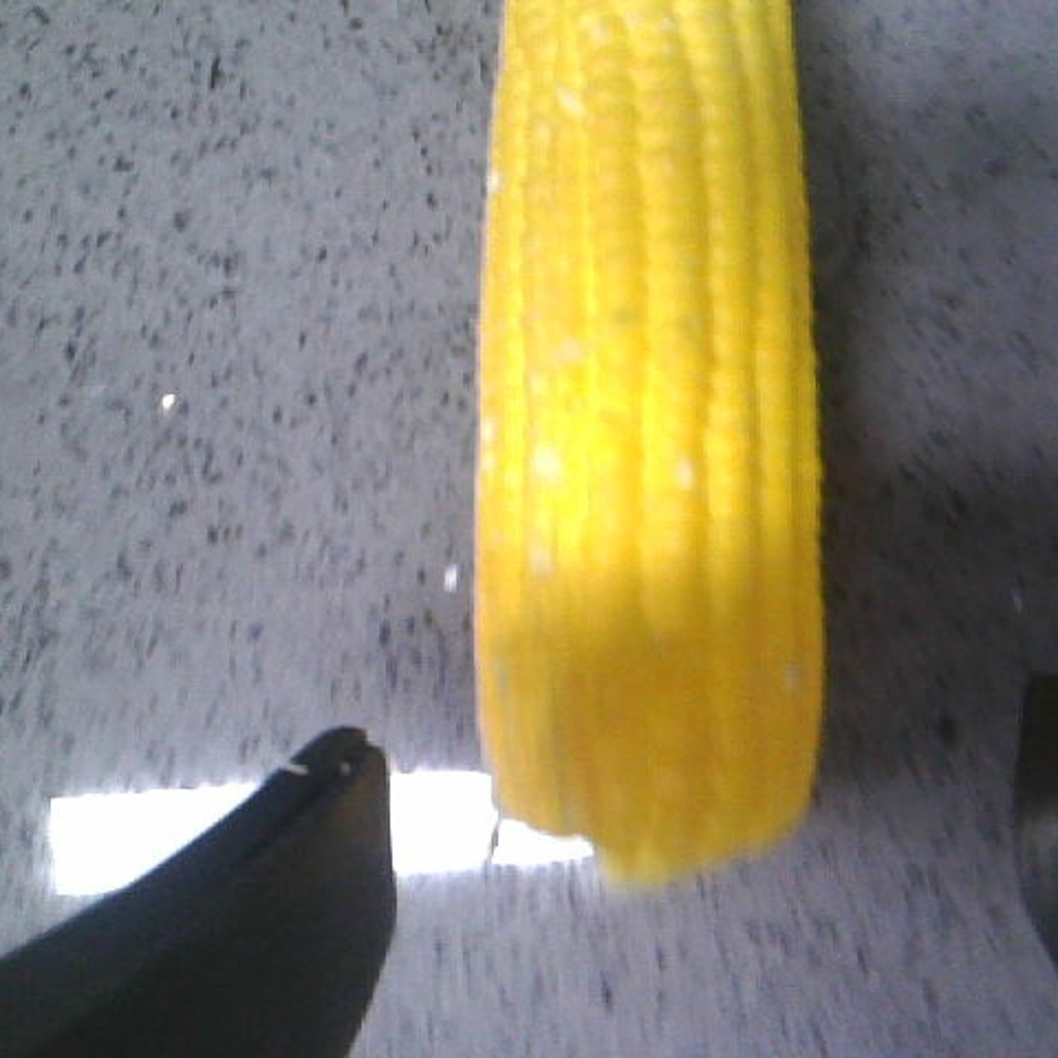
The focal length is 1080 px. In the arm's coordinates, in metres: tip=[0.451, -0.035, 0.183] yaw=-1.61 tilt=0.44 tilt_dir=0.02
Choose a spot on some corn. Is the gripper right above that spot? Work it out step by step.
Corn: at (649, 611)
Going straight down, the gripper lands at: (721, 760)
Gap right in the image ~ -0.010 m
Gap up in the image ~ 0.020 m
Image right, in the arm's axes = (cos(yaw), sin(yaw)) = (cos(-1.61), sin(-1.61)) = (-0.039, -0.999)
Image up, in the arm's axes = (-sin(yaw), cos(yaw)) = (0.999, -0.039)
Move = gap right * image right + gap up * image up = -0.010 * (-0.039, -0.999) + 0.020 * (0.999, -0.039) = (0.020, 0.009) m
New position = tip + move = (0.451, -0.035) + (0.020, 0.009) = (0.471, -0.026) m
Distance to move = sqrt(0.020**2 + 0.009**2) = 0.022 m
Lined up (within 0.02 m)? 0.022 >= 0.02, so no
